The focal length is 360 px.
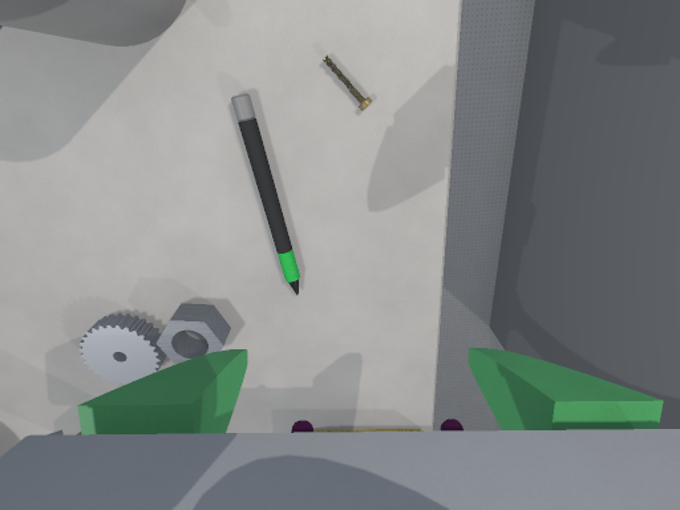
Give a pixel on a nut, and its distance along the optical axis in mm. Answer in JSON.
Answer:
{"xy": [193, 320], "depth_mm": 231}

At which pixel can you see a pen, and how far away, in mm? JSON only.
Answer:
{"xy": [266, 187], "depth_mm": 205}

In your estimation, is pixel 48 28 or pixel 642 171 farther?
pixel 642 171

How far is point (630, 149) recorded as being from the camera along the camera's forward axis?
0.489 metres

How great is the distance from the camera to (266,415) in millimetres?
297

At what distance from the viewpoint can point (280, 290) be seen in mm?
246

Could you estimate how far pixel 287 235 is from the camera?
221 millimetres

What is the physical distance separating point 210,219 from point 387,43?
0.142 metres

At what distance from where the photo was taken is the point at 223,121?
0.199 meters

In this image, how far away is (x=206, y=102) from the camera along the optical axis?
0.194 meters

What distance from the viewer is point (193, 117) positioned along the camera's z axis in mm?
197

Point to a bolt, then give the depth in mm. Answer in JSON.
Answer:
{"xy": [348, 84], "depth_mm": 188}

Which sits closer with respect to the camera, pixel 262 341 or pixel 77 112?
pixel 77 112

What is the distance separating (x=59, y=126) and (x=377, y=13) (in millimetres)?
183

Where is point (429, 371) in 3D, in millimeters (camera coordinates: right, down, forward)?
(71, 91, 281)

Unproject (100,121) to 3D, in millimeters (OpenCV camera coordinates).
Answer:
(-133, -74, 197)

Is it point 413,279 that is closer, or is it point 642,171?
point 413,279

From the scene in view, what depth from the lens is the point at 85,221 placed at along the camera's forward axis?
0.221 meters

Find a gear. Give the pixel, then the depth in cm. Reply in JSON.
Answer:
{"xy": [122, 348], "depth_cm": 24.6}

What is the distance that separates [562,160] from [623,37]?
0.644 feet

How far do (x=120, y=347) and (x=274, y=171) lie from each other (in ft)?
0.535
